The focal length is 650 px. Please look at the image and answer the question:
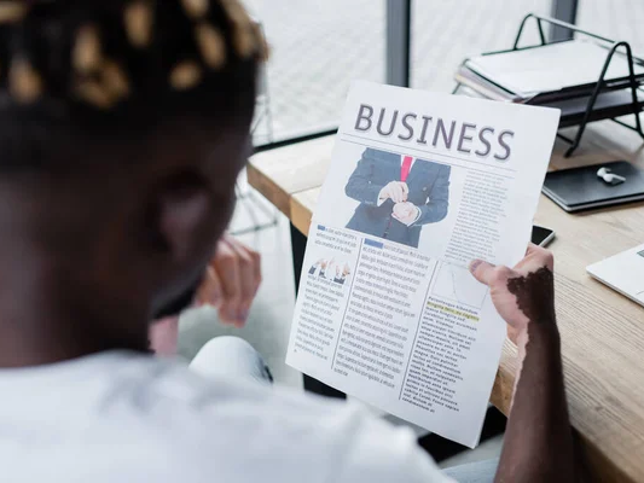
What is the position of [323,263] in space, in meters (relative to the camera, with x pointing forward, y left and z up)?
(0.83, 0.00, -0.03)

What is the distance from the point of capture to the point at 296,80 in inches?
128

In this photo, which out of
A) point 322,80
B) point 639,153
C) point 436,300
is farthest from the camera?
point 322,80

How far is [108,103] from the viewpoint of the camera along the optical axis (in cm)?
36

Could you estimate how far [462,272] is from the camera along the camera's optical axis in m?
0.74

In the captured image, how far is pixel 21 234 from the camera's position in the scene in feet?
1.29

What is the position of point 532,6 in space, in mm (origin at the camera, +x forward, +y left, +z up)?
(4003, -1301, 1454)

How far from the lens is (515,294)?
695 millimetres

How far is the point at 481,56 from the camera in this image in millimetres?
1270

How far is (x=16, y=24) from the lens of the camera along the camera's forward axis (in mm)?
355

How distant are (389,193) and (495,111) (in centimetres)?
16

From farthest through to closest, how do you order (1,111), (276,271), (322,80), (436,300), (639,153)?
(322,80)
(276,271)
(639,153)
(436,300)
(1,111)

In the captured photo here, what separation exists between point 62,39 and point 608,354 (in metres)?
0.60

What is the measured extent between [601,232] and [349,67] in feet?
8.57

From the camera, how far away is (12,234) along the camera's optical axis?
395 millimetres

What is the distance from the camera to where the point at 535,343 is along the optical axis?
661 mm

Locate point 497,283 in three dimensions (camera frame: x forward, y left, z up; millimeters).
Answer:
(708, -192, -46)

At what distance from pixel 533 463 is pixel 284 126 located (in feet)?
7.91

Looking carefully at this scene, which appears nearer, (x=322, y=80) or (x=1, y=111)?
(x=1, y=111)

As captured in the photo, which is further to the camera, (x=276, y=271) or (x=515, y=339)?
(x=276, y=271)

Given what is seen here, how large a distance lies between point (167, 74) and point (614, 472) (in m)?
0.51

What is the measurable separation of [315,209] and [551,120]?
31 cm

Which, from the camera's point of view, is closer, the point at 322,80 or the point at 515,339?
the point at 515,339
